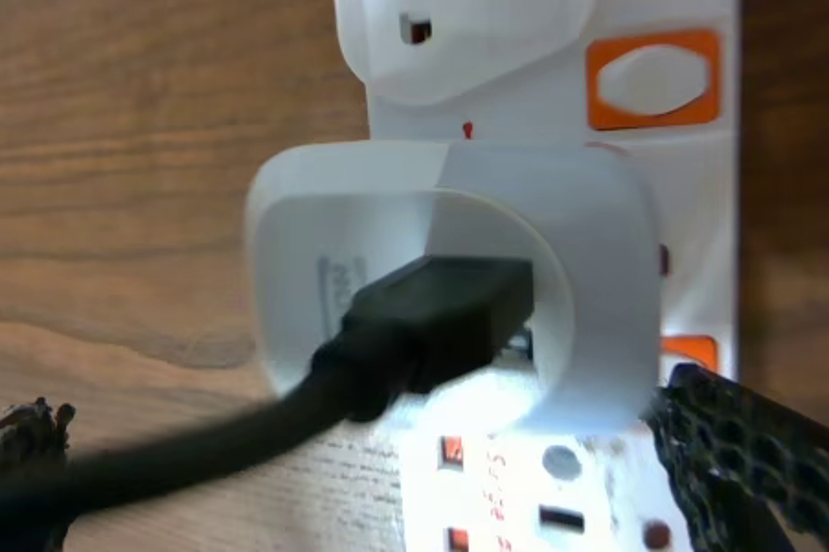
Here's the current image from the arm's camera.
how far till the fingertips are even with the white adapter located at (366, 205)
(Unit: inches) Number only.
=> 0.5
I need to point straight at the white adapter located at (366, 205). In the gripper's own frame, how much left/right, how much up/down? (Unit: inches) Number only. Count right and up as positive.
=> [0.2, 1.3]
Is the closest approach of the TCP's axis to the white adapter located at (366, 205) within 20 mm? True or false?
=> False
